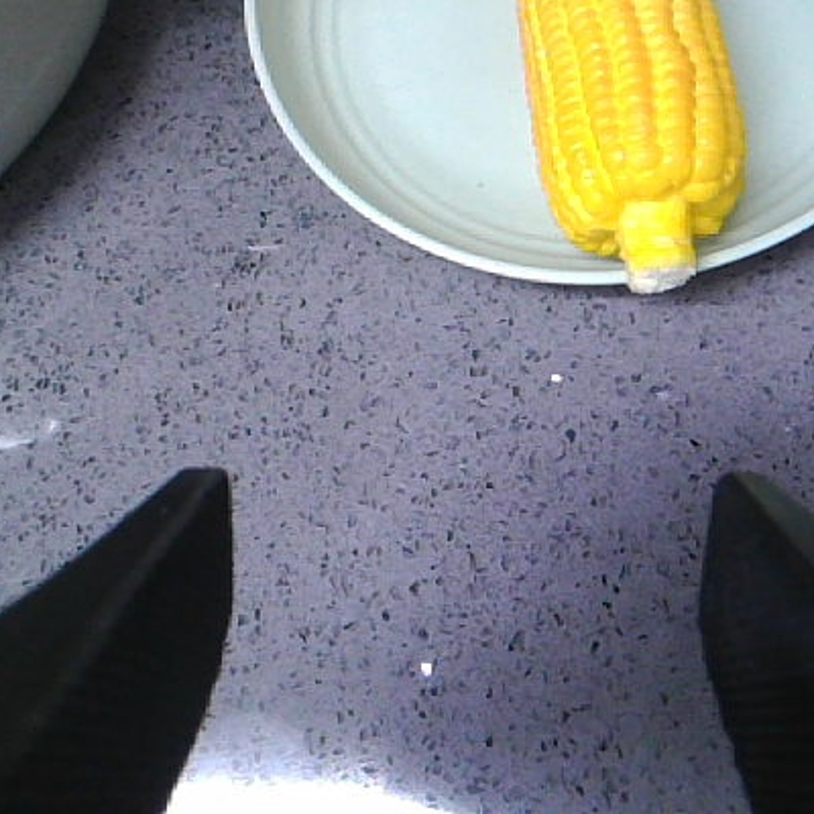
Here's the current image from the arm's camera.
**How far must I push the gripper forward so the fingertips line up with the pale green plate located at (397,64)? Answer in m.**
Roughly 0.192 m

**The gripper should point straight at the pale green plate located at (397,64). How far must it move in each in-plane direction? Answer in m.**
0.021 m left; 0.029 m up

